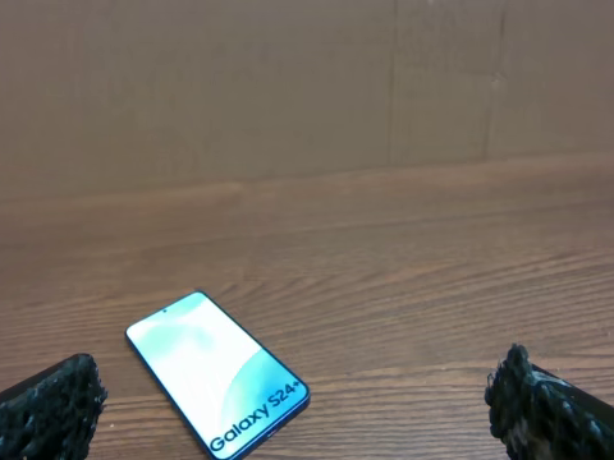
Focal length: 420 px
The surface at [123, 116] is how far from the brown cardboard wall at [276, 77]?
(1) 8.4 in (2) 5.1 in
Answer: (1)
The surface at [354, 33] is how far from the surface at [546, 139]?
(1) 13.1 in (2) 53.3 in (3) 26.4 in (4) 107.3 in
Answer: (1)
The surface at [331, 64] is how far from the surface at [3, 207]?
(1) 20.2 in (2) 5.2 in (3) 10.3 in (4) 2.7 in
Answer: (1)
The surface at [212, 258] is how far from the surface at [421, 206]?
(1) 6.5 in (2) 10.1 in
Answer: (2)
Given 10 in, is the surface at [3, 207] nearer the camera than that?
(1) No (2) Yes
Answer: (1)
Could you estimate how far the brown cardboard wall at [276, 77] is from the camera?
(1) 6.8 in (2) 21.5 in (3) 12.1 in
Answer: (2)
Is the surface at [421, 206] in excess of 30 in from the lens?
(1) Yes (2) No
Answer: (2)
